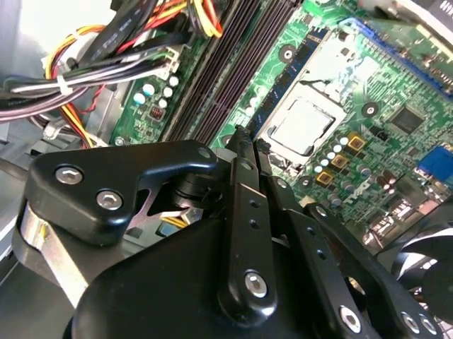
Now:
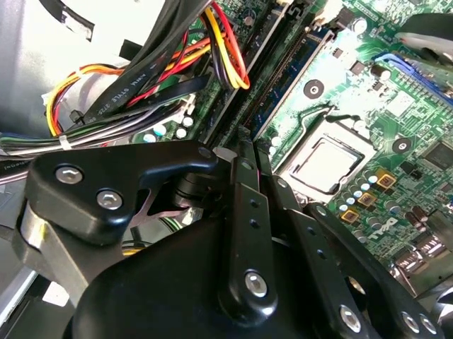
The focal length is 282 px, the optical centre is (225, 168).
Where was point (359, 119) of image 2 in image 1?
[330, 82]
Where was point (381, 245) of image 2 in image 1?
[356, 209]
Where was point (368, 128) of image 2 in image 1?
[338, 92]
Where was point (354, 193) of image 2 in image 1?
[328, 155]
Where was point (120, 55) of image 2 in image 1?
[111, 7]
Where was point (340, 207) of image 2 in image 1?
[315, 169]
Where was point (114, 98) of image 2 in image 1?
[105, 44]
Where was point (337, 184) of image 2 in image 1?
[312, 146]
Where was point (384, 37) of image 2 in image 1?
[349, 5]
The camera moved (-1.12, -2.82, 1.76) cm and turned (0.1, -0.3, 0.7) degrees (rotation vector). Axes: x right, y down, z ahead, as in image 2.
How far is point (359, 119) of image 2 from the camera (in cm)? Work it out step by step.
Match in image 1: (330, 82)
Lens distortion: small
Without the rotation = (330, 82) rotated by (-0.1, 0.3, -0.7) degrees = (331, 81)
Disparity in y = 81 − 119 = -38 px
Pixels from centre = 81 − 168 = -87 px
Depth = (focal length × move down − pixels from centre × move ahead) ÷ disparity = (282 × (-2.82) − (-87) × 1.76) ÷ (-38) = (-795.24 − (-153.12)) ÷ (-38) = -642.12 ÷ (-38) = 16.9 cm
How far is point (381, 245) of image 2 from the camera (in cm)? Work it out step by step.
Match in image 1: (356, 209)
Lens distortion: small
Without the rotation = (356, 209) rotated by (-0.1, 0.3, -0.7) degrees = (358, 208)
Disparity in y = 208 − 245 = -37 px
Pixels from centre = 208 − 168 = 40 px
Depth = (focal length × move down − pixels from centre × move ahead) ÷ disparity = (282 × (-2.82) − 40 × 1.76) ÷ (-37) = (-795.24 − 70.4) ÷ (-37) = -865.64 ÷ (-37) = 23.4 cm
